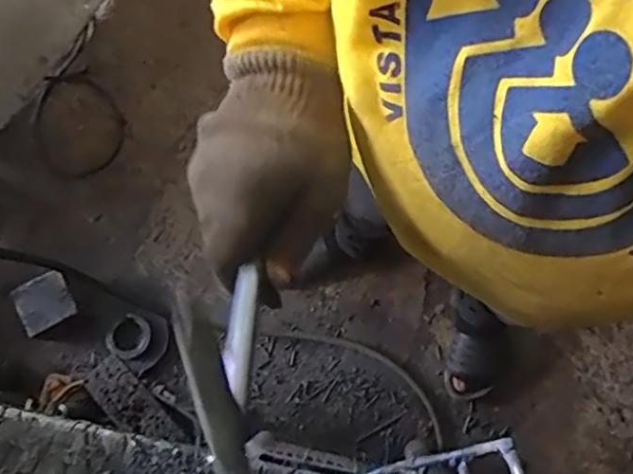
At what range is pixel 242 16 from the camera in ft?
1.126

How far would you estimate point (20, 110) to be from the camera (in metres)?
1.333

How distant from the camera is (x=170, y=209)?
1286 millimetres

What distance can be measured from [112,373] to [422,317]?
58.2 cm

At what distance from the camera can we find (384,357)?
3.980 ft

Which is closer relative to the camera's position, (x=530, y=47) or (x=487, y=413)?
(x=530, y=47)

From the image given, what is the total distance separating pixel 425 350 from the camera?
121.2 cm

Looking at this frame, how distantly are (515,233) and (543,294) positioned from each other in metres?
0.050

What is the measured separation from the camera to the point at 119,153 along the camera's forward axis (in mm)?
1333

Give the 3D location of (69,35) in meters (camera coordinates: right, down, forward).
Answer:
(-0.528, -0.432, 1.345)

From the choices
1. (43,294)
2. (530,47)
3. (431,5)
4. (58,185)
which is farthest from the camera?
(58,185)

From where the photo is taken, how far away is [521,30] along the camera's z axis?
21.9cm

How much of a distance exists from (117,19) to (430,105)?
1.327 metres

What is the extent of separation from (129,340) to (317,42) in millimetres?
963

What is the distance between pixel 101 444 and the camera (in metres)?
0.341

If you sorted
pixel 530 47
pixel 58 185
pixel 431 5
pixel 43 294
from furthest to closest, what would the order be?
pixel 58 185 → pixel 43 294 → pixel 431 5 → pixel 530 47

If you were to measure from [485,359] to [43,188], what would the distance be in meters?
0.965

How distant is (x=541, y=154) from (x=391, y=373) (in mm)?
1025

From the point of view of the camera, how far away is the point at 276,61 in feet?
1.097

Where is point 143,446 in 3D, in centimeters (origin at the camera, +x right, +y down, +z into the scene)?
(-9.3, 11.4, 33.9)

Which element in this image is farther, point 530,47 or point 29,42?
point 29,42

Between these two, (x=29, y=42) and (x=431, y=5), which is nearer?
(x=431, y=5)

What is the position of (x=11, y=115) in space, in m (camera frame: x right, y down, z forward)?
(-0.627, -0.251, 1.297)
